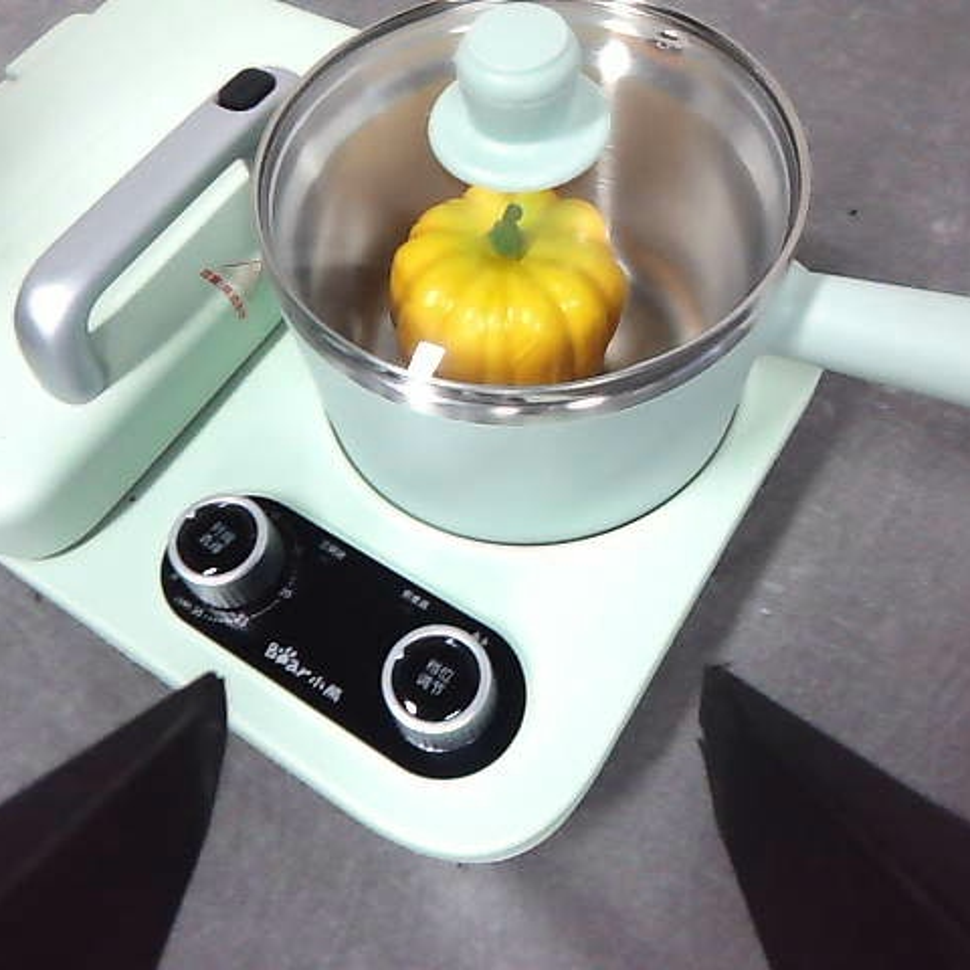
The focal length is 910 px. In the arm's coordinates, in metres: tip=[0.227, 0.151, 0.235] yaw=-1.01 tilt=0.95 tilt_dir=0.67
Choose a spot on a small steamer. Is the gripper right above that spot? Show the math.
Small steamer: at (566, 465)
Spot straight below the gripper: (548, 920)
Gap right in the picture: about 0.016 m
Gap up in the picture: about 0.101 m
Picture right, in the arm's axes = (cos(yaw), sin(yaw)) = (cos(-1.01), sin(-1.01)) = (0.532, -0.847)
Picture up, in the arm's axes = (-sin(yaw), cos(yaw)) = (0.847, 0.532)
Move = gap right * picture right + gap up * picture up = 0.016 * (0.532, -0.847) + 0.101 * (0.847, 0.532) = (0.094, 0.040) m
Goal = tip + move = (0.227, 0.151) + (0.094, 0.040) = (0.321, 0.191) m
Distance to move = sqrt(0.094^2 + 0.040^2) = 0.102 m
Lined up (within 0.02 m)? 0.102 >= 0.02, so no
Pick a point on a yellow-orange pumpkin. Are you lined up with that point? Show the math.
Yellow-orange pumpkin: at (508, 294)
Spot straight below the gripper: (548, 920)
Gap right in the picture: about 0.002 m
Gap up in the picture: about 0.168 m
Picture right, in the arm's axes = (cos(yaw), sin(yaw)) = (cos(-1.01), sin(-1.01)) = (0.532, -0.847)
Picture up, in the arm's axes = (-sin(yaw), cos(yaw)) = (0.847, 0.532)
Move = gap right * picture right + gap up * picture up = 0.002 * (0.532, -0.847) + 0.168 * (0.847, 0.532) = (0.143, 0.088) m
Goal = tip + move = (0.227, 0.151) + (0.143, 0.088) = (0.370, 0.239) m
Distance to move = sqrt(0.143^2 + 0.088^2) = 0.168 m
Lined up (within 0.02 m)? 0.168 >= 0.02, so no
